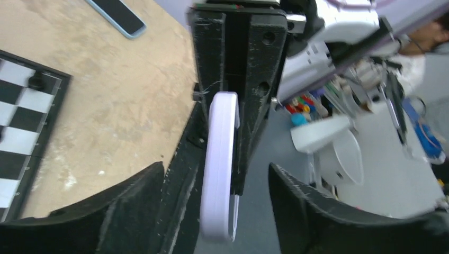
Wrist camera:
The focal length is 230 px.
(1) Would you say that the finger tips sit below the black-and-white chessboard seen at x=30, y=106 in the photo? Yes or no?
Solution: Yes
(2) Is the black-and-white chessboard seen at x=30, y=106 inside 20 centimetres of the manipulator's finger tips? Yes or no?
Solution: No
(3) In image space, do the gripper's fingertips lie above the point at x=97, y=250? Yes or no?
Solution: Yes
